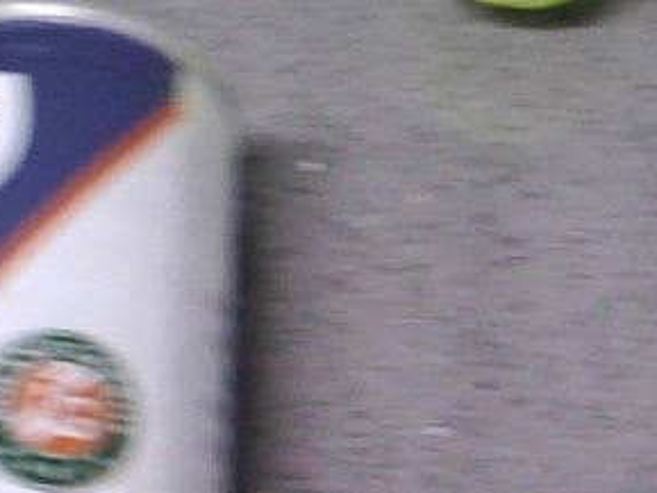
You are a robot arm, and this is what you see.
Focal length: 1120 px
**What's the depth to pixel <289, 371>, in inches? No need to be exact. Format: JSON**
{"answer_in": 11}

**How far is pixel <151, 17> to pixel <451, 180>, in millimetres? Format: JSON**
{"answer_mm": 107}

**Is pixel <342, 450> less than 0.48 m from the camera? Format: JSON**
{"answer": true}

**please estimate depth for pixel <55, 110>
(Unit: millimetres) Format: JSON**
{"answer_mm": 231}

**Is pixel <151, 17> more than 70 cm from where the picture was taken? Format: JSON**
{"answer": false}

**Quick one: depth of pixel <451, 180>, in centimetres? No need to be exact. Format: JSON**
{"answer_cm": 31}

